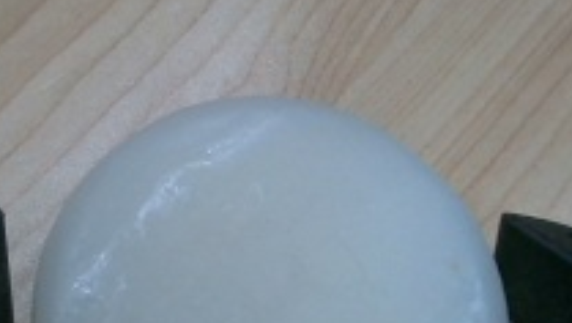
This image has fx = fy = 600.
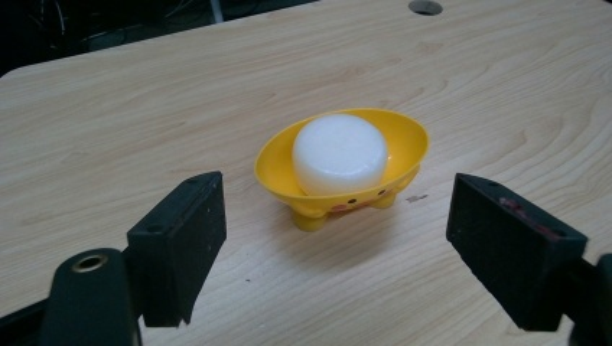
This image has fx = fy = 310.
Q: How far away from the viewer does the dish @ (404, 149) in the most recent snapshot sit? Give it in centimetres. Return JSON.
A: {"result_cm": 23.9}
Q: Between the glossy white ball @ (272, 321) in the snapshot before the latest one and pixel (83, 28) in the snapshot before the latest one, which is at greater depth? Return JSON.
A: {"result": "pixel (83, 28) in the snapshot before the latest one"}
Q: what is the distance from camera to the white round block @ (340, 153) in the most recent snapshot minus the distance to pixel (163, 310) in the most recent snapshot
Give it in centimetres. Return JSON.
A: {"result_cm": 13.9}
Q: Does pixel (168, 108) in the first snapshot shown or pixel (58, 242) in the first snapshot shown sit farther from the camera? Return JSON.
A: {"result": "pixel (168, 108) in the first snapshot shown"}
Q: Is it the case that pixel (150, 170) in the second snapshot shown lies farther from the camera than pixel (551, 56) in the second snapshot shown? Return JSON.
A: {"result": false}
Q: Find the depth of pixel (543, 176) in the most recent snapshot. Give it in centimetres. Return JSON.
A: {"result_cm": 27.4}
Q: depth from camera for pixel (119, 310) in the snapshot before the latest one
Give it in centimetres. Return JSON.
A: {"result_cm": 7.2}
